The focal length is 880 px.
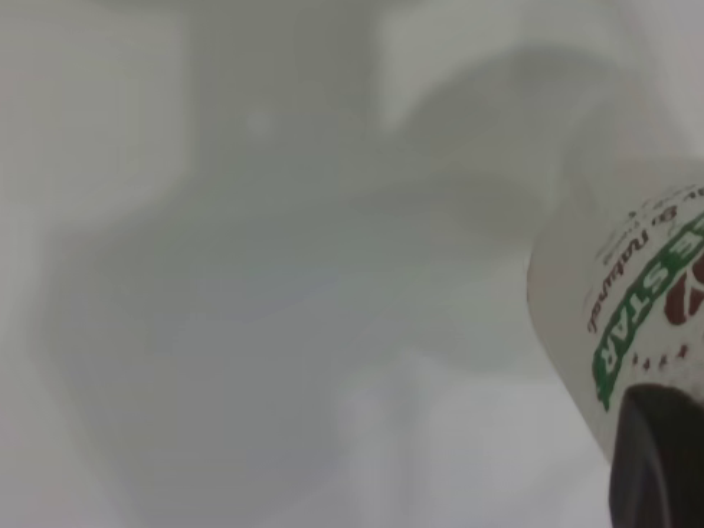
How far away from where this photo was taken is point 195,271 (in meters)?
0.26

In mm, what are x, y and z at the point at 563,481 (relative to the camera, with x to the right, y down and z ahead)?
(70, 72, 295)

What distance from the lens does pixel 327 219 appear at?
0.27 metres

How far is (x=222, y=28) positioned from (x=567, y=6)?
0.328 feet

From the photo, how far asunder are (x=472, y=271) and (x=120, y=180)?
0.11 metres

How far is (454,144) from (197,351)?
100mm

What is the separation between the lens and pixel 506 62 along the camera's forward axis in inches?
10.22

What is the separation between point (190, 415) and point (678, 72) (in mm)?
181

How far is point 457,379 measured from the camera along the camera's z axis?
11.10 inches

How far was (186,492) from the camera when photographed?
11.05 inches

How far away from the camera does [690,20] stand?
10.32 inches

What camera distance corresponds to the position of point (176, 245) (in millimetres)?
262

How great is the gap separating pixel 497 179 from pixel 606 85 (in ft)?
0.14

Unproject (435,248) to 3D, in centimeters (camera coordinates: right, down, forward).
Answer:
(2.6, -0.5, 27.1)

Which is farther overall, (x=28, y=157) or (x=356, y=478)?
(x=356, y=478)

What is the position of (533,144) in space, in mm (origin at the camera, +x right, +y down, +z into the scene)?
(55, -36, 266)

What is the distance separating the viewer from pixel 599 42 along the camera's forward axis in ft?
0.85

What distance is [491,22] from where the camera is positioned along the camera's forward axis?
0.842ft

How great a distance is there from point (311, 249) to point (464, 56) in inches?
2.87
